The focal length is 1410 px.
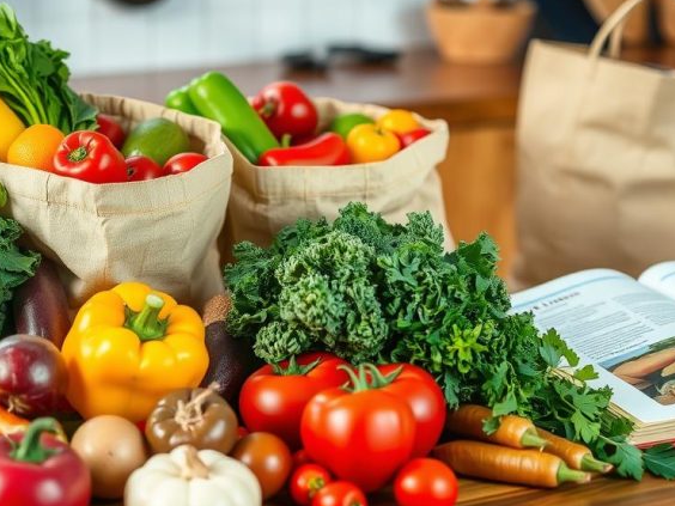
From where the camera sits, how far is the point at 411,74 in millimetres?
3392

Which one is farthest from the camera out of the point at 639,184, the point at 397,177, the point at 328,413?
the point at 639,184

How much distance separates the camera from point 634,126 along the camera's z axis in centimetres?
220

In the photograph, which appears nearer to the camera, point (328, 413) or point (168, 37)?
point (328, 413)

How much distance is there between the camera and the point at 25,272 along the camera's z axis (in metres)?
1.38

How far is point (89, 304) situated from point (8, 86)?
1.15 feet

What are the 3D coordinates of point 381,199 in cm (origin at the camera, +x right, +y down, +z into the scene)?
(5, -6, 159)

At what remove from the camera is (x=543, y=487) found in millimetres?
1272

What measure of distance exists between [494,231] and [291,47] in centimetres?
80

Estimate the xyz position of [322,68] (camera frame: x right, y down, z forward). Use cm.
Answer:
(-4, -45, 346)

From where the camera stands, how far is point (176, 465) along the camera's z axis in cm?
112

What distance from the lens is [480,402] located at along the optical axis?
1.34m

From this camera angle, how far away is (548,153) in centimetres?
234

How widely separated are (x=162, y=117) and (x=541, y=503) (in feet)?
2.12

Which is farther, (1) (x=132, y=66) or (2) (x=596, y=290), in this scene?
(1) (x=132, y=66)

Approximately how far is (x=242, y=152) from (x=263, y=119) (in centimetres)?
13

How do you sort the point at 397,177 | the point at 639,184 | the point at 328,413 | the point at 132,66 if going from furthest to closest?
the point at 132,66 > the point at 639,184 > the point at 397,177 > the point at 328,413

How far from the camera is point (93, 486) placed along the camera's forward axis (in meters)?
1.18

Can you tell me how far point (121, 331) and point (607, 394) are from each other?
1.49 feet

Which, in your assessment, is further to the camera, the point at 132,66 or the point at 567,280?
the point at 132,66

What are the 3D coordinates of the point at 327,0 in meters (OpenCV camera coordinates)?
(-0.03, -0.66, 3.68)

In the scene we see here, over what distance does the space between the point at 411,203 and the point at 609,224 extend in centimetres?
72

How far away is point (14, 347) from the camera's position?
1.22 meters
